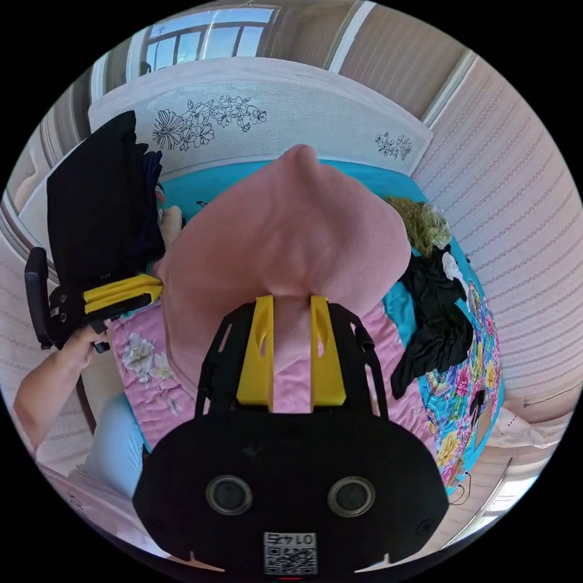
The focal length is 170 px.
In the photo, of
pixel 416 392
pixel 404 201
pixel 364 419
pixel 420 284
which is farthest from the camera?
pixel 404 201

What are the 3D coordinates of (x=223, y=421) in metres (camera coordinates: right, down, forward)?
(-0.023, 0.041, 0.045)

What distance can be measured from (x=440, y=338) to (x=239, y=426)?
2.043 feet

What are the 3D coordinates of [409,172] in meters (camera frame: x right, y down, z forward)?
(0.899, -0.958, 0.906)

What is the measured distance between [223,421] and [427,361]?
551mm

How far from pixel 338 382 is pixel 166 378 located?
1.255ft

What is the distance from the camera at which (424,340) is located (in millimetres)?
400

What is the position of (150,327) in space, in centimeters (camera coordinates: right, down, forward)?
(-32.8, 6.9, 30.8)

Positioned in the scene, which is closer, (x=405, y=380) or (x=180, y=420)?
(x=180, y=420)

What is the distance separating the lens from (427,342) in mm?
399

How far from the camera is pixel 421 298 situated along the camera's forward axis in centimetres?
45.2

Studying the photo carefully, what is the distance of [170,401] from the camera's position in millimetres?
260

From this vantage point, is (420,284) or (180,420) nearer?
(180,420)

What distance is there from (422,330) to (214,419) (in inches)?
21.92

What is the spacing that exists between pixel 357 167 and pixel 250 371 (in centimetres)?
110.6

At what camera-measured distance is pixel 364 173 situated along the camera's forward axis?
74.2 cm

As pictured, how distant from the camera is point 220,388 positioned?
6.1 cm

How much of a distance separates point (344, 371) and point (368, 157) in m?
1.24

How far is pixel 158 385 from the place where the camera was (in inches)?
10.57

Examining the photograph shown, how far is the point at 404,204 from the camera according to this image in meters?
0.63

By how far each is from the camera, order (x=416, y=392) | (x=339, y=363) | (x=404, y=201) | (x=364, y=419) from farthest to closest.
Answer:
1. (x=404, y=201)
2. (x=416, y=392)
3. (x=339, y=363)
4. (x=364, y=419)

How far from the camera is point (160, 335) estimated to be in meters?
0.31

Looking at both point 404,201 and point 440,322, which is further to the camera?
point 404,201
